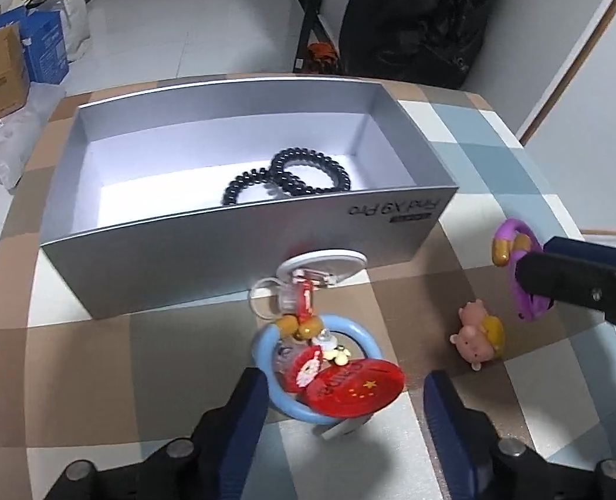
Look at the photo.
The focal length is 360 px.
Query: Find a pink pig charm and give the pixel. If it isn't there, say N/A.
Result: 480,337
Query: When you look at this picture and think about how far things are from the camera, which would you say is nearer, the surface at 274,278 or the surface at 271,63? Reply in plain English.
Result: Pretty sure it's the surface at 274,278.
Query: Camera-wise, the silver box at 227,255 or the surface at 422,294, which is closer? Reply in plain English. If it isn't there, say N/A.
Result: The silver box at 227,255 is closer to the camera.
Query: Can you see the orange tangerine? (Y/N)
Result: N
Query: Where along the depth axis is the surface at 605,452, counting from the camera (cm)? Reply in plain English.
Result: I'd estimate 14.1 centimetres.
